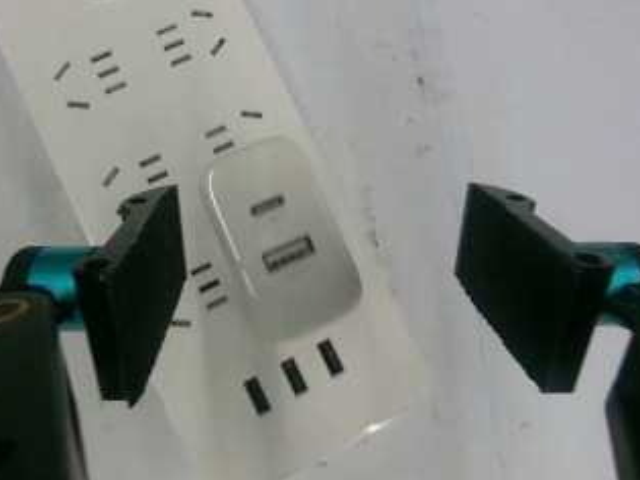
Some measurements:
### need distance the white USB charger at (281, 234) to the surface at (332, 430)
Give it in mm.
69 millimeters

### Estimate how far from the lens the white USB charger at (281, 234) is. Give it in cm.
15 centimeters

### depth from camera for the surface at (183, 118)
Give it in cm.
15 centimeters

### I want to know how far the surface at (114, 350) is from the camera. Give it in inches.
3 inches

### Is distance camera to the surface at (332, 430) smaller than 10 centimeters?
no

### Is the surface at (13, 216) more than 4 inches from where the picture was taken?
yes

